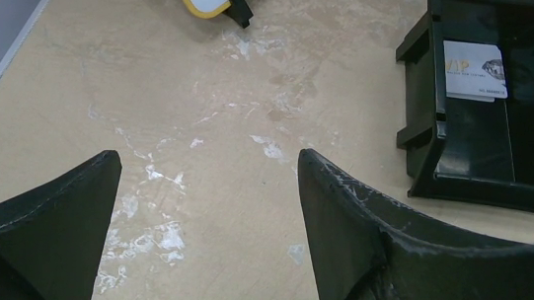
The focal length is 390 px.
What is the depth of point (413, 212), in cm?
8.6
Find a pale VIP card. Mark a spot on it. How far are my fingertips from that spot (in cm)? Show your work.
Where the fingertips would meet: pixel (207, 158), depth ≈ 14.8 cm
Pale VIP card: pixel (475, 70), depth ≈ 38.2 cm
Forward = object depth − fingertip depth = 38.2 − 14.8 = 23.4 cm
Right of the fingertips ≈ 25.5 cm
Down from the fingertips ≈ -4.9 cm
Distance = √(forward² + right² + down²) = √(23.4² + 25.5² + (-4.9)²) = 35.0 cm
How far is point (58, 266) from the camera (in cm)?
9.2
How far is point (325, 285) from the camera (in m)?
0.110
